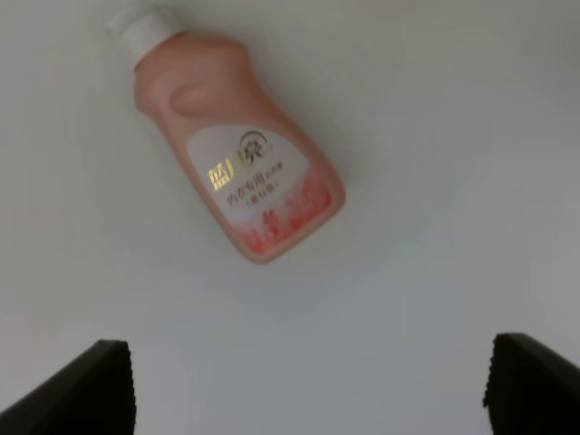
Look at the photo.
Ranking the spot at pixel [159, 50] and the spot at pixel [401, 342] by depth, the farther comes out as the spot at pixel [401, 342].
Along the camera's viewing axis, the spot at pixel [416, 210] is 28.0 cm out.
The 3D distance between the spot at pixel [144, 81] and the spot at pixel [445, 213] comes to 16.0 cm.
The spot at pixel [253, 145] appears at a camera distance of 24.8 cm.
